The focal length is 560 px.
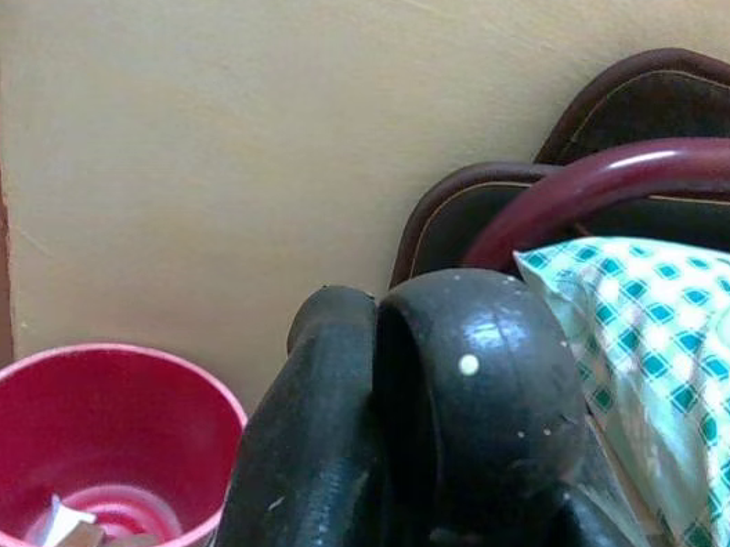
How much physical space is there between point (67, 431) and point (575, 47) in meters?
0.725

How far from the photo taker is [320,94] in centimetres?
52.2

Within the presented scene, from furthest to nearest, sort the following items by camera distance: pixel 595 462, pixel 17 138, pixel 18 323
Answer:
pixel 18 323 > pixel 17 138 > pixel 595 462

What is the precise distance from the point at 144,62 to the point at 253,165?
13.2 centimetres

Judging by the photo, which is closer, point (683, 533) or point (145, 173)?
point (683, 533)

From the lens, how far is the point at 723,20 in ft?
1.743

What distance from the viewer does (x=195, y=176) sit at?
560 mm

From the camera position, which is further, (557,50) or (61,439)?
(61,439)

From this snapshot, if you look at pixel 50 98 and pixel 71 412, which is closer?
pixel 50 98

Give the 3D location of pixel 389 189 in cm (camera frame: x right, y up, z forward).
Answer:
(2.5, 8.8, 59.1)

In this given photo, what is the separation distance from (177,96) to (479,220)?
308mm

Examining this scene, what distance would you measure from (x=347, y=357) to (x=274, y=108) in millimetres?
492

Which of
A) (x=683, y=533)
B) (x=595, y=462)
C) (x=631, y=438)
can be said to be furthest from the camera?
(x=631, y=438)

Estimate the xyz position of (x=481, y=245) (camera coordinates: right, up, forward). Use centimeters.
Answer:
(10.6, 2.6, 51.6)

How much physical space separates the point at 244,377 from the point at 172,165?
0.314 m

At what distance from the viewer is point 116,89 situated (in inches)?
19.77

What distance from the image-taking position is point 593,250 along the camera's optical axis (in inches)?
18.35

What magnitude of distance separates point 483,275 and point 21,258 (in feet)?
2.181

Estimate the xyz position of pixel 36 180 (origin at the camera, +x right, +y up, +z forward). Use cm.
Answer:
(-32.5, 9.3, 55.0)

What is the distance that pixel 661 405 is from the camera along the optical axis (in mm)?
366

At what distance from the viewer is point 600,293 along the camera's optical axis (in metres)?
0.437

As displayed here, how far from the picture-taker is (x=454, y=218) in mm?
558

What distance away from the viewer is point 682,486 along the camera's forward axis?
13.36 inches
